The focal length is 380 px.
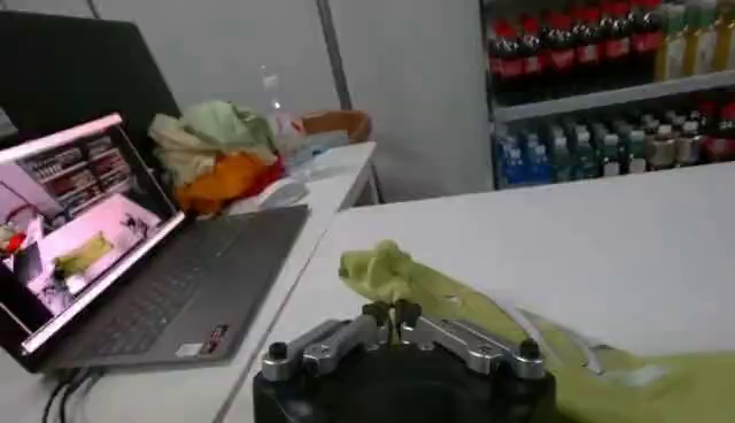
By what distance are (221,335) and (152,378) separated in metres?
0.080

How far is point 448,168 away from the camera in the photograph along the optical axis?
76.94 inches

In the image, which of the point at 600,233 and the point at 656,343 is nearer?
the point at 656,343

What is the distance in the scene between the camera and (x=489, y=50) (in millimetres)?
1130

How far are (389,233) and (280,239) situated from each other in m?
0.177

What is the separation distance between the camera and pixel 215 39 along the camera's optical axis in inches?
74.57

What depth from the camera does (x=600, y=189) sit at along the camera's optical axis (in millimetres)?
534

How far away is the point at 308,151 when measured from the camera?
84.7 cm

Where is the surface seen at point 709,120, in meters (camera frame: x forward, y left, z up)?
(1.152, -1.042, 0.294)

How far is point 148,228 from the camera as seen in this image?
653 millimetres

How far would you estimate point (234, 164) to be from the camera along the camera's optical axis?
0.838 metres

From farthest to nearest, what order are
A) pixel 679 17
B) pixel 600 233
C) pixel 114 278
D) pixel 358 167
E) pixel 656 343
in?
pixel 679 17 > pixel 358 167 > pixel 114 278 > pixel 600 233 > pixel 656 343

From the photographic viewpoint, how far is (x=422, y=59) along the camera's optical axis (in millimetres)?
1721

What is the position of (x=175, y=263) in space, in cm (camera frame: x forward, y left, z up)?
(60.3, 31.0, -7.6)

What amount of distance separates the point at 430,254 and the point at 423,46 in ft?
4.791

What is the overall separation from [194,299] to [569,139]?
1.263 meters

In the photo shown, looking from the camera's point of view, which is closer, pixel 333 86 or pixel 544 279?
pixel 544 279

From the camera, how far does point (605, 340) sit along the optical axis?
31.9cm

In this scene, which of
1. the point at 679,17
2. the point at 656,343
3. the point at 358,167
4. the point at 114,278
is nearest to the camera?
the point at 656,343

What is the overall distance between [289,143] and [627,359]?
0.688m

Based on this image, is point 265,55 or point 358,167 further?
point 265,55

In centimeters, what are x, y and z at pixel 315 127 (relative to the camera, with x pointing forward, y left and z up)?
(173.3, 24.4, 40.7)

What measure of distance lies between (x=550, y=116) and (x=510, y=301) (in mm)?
1213
